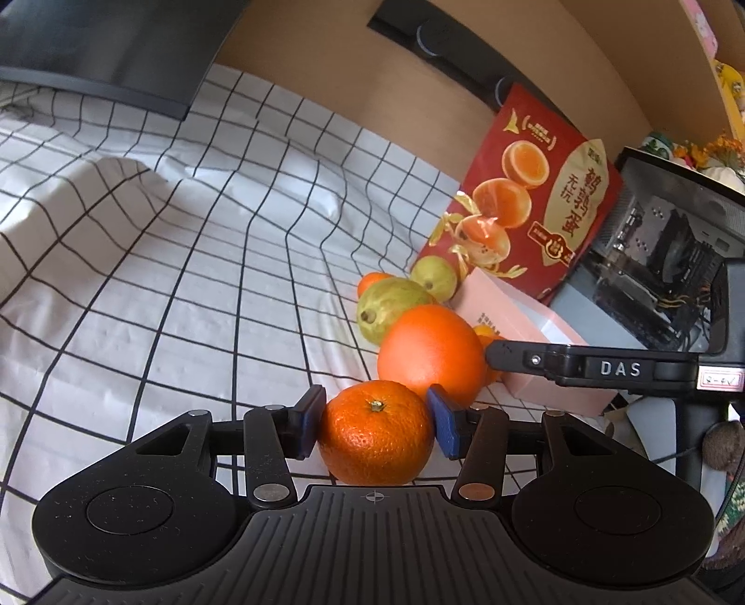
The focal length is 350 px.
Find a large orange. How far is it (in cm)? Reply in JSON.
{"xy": [430, 347], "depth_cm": 19.9}
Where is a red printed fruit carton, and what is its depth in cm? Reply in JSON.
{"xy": [536, 194], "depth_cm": 46.4}
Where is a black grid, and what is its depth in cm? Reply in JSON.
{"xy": [187, 265], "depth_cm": 24.2}
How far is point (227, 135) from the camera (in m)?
0.364
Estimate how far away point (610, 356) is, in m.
0.143
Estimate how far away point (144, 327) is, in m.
0.168
